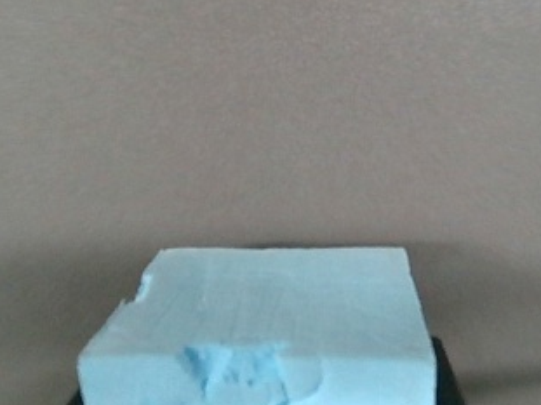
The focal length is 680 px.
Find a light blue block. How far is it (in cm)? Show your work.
Pixel: (258, 393)
Edge pixels: (86, 401), (434, 401)
Apparent size = 434 − 86 = 348 px
Physical size ≈ 5.9 cm
Depth = focal length × physical size / apparent size = 680 × 5.9 / 348 = 11.5 cm
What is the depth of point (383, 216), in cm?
18.9
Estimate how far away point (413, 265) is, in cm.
19.0
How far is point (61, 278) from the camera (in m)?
0.195
